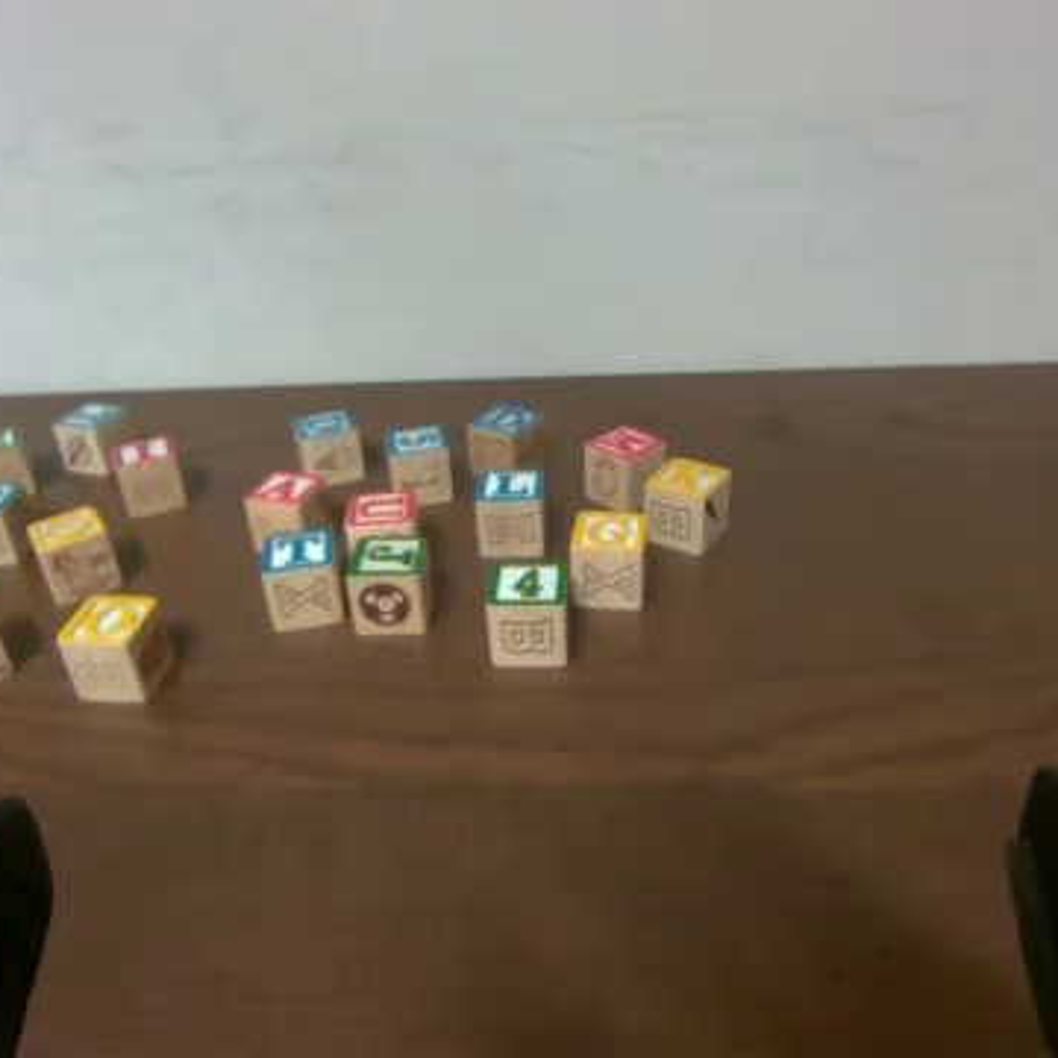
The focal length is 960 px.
Confirm or deny: the block at (113, 642) is wider than 0.02 m.
Yes.
Estimate the cube at (686, 489)'s real width, not how big it looks in the image.
0.036 m.
From where this photo was taken, how far away is the block at (113, 642)?
0.356 m.
